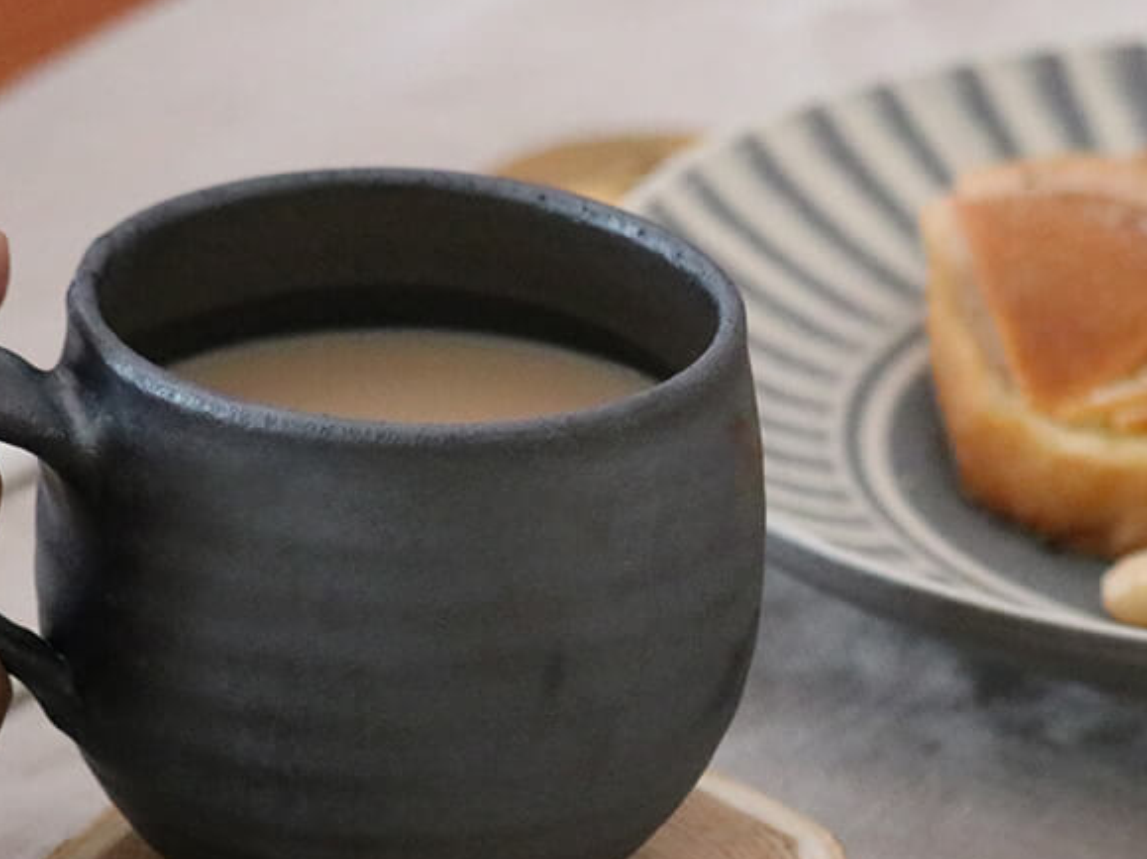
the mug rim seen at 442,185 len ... 8.6 cm.
